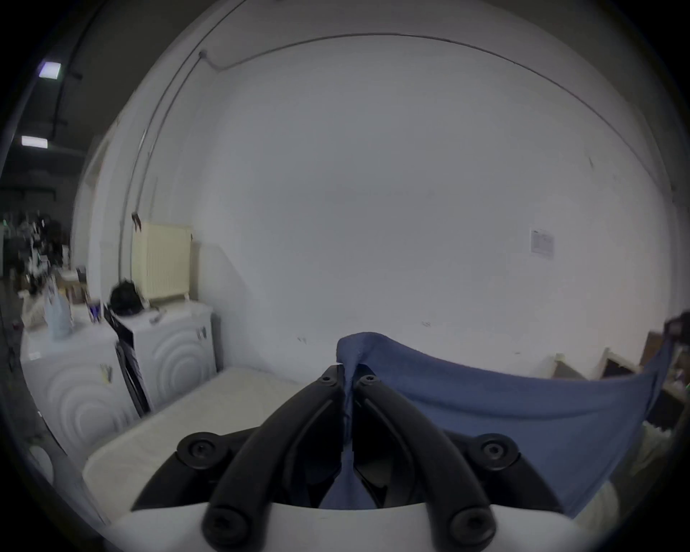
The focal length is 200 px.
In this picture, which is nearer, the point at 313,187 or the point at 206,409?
the point at 206,409

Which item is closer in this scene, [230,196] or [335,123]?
[335,123]

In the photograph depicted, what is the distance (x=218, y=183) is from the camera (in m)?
1.17

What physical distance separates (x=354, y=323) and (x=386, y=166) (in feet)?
2.74

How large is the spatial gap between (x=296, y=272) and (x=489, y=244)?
3.365 ft

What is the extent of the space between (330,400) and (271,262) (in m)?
1.12

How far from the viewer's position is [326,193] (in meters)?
1.02

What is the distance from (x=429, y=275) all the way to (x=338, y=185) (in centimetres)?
65.6

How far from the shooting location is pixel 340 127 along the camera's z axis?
0.97m

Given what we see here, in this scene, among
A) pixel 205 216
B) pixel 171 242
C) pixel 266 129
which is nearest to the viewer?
pixel 171 242

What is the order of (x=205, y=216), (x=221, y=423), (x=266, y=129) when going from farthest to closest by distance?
(x=205, y=216) → (x=266, y=129) → (x=221, y=423)

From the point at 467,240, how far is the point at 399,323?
54.0 cm

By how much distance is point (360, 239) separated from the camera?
1001 millimetres

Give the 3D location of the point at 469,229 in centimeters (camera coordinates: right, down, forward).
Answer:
(61.9, -23.8, 88.4)

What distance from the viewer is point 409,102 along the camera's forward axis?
0.88 m

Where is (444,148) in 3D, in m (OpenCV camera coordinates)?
(0.530, -0.683, 0.872)

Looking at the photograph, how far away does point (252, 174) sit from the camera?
1107mm

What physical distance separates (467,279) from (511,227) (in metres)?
0.40

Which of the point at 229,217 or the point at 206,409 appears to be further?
the point at 229,217

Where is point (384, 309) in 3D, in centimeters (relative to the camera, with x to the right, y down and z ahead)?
(19.4, 16.2, 99.7)

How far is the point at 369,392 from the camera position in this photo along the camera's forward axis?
0.256 feet

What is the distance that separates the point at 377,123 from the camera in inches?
36.67

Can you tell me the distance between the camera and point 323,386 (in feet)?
0.28
